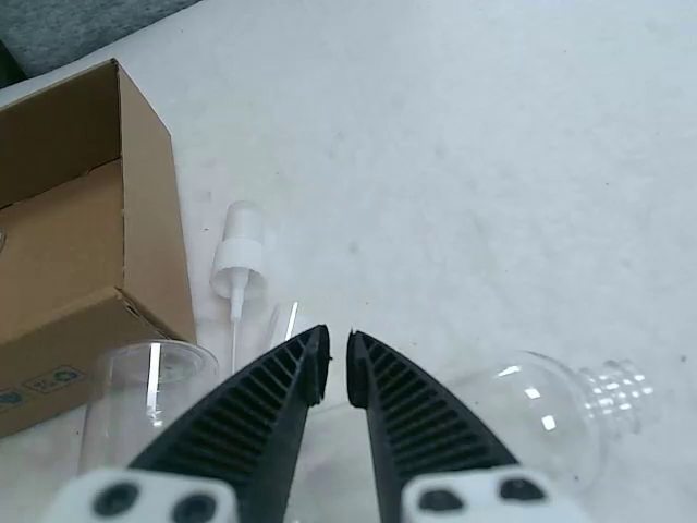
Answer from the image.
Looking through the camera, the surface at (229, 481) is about 8 cm away.
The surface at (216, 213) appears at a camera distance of 24 cm.
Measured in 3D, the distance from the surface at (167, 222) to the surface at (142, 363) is 7 cm.
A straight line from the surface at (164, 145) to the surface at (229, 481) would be 23 cm long.
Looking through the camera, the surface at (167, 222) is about 22 cm away.
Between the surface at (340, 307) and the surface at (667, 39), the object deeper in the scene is the surface at (667, 39).
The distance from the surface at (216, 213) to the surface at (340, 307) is 9 cm.
